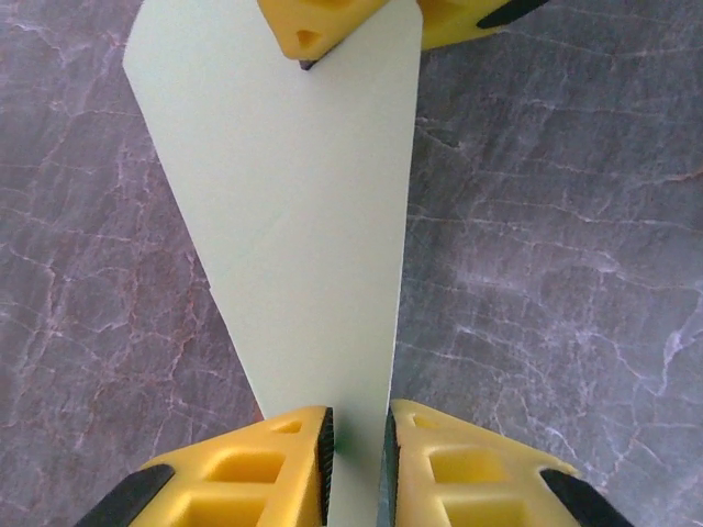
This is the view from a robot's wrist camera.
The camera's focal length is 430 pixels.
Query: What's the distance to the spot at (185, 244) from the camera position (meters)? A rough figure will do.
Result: 0.14
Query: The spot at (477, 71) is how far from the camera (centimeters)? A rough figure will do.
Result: 12
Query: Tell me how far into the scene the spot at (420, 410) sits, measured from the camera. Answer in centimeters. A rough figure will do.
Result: 8
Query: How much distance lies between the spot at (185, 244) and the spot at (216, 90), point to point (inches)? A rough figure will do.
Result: 2
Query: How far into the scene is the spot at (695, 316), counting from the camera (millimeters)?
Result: 95
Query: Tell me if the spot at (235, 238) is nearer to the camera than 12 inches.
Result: yes
